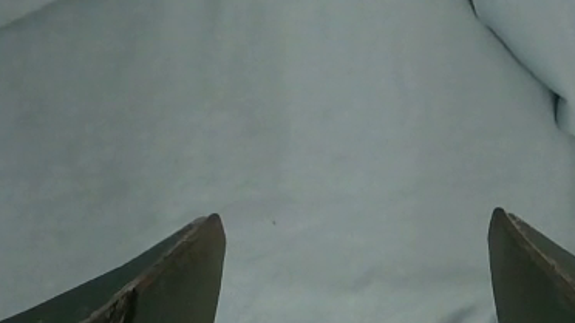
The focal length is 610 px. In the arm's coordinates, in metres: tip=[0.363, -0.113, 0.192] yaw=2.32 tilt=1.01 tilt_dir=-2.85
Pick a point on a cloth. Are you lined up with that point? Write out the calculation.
Cloth: pixel (156, 5)
Going straight down, the gripper lands at: (144, 188)
Gap right in the picture ≈ 0.005 m
Gap up in the picture ≈ 0.089 m
Picture right, in the arm's axes = (cos(yaw), sin(yaw)) = (cos(2.32), sin(2.32)) = (-0.681, 0.732)
Picture up, in the arm's axes = (-sin(yaw), cos(yaw)) = (-0.732, -0.681)
Move = gap right × picture right + gap up × picture up = 0.005 × (-0.681, 0.732) + 0.089 × (-0.732, -0.681) = (-0.069, -0.057) m
Goal = tip + move = (0.363, -0.113) + (-0.069, -0.057) = (0.294, -0.170) m
Length of the move = √((-0.069)² + (-0.057)²) = 0.089 m
Lined up (within 0.02 m)? 0.089 ≥ 0.02, so no
